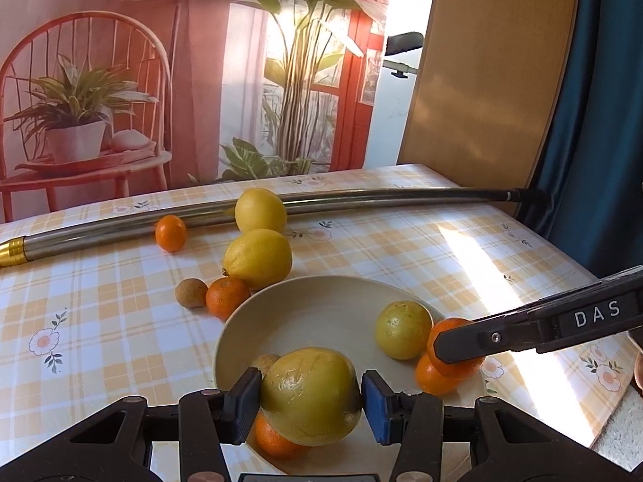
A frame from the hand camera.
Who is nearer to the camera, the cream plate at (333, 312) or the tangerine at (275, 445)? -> That's the tangerine.
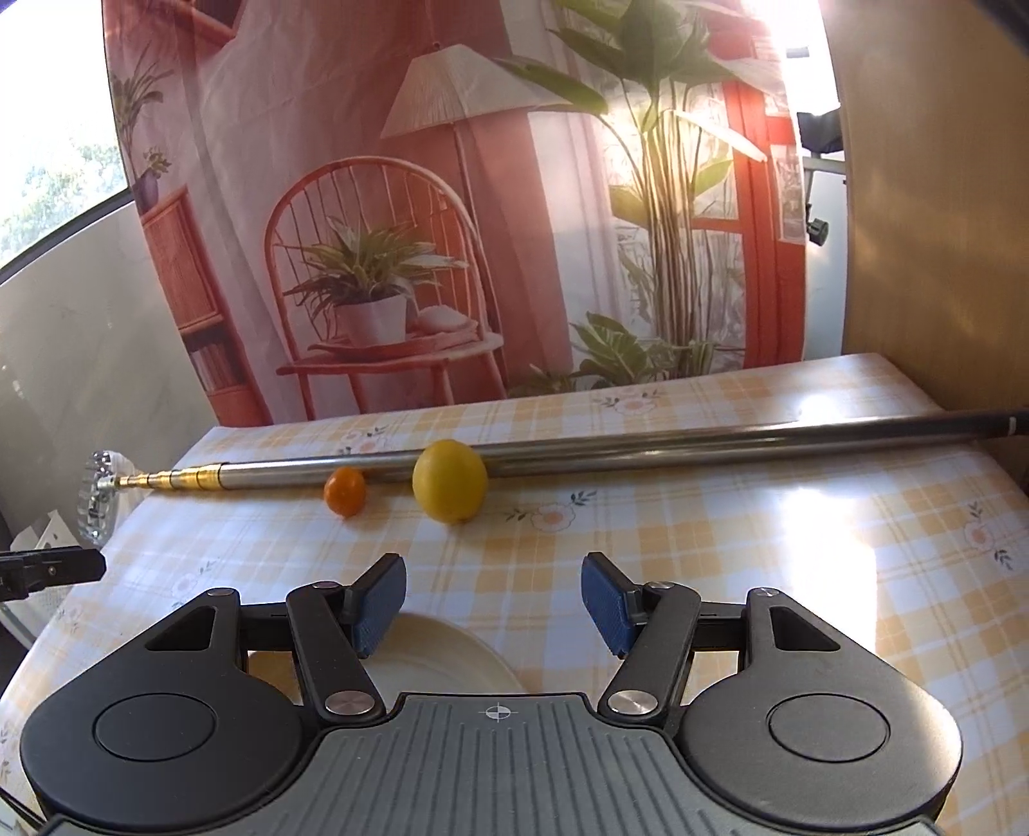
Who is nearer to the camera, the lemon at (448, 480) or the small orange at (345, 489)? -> That's the lemon.
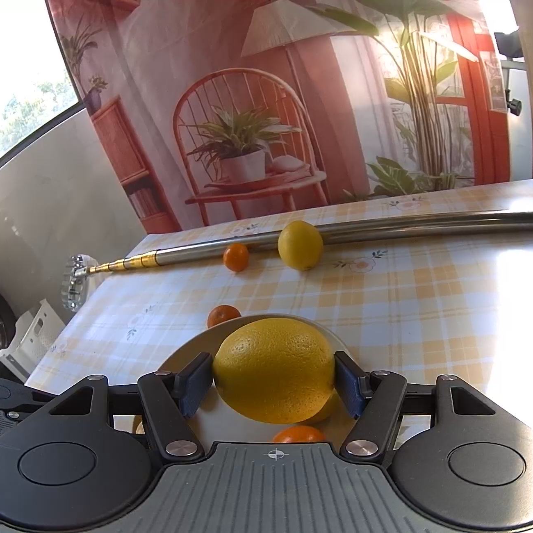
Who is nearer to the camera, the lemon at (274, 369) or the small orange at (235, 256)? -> That's the lemon.
